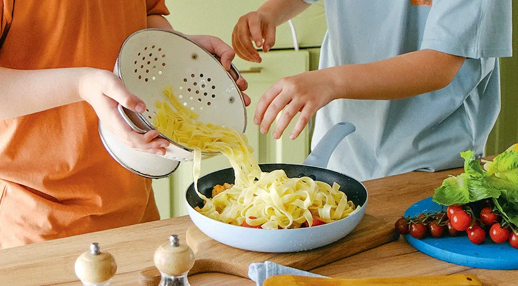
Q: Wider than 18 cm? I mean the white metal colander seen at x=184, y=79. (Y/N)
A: Y.
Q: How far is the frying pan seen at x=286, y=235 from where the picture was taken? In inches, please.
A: It's roughly 45.8 in from the lens.
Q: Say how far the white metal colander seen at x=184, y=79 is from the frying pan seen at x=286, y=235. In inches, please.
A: ~14.9 in
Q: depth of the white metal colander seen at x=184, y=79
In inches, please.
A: Its depth is about 55.5 in.
